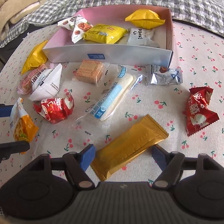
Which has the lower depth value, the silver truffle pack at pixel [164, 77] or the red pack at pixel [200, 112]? The red pack is nearer.
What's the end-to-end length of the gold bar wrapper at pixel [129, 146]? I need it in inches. About 4.0 inches, I think.
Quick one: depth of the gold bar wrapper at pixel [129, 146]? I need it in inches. 5.9 inches or so.
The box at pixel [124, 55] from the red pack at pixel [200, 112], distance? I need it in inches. I'd say 5.6 inches.
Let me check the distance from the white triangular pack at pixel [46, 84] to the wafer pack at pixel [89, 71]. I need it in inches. Just about 2.9 inches.
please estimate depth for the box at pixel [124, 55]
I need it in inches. Estimated at 7.5 inches.
